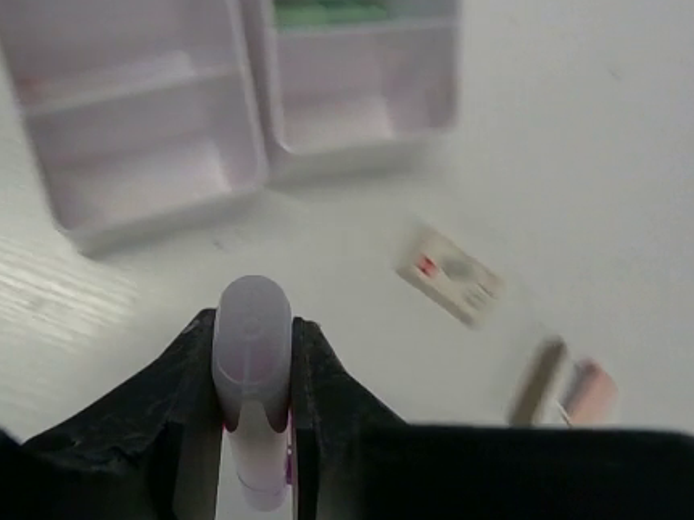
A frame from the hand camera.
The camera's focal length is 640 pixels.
1. How far into the scene is pixel (219, 55), counting from the camera?
A) 3.3 cm
B) 13.8 cm
C) 28.2 cm
D) 6.8 cm
C) 28.2 cm
2. Which one is less deep in the scene, the pale purple highlighter at (256, 369) or pixel (384, 251)?
A) pixel (384, 251)
B) the pale purple highlighter at (256, 369)
B) the pale purple highlighter at (256, 369)
3. If I drew a straight line from the pale purple highlighter at (256, 369) to the containers at (131, 176), how long would it be?
A) 25.1 cm
B) 68.2 cm
C) 112.4 cm
D) 41.3 cm
A) 25.1 cm
4. In terms of depth, which comes first from the camera: pixel (189, 5) or the containers at (131, 176)?
A) the containers at (131, 176)
B) pixel (189, 5)
B) pixel (189, 5)
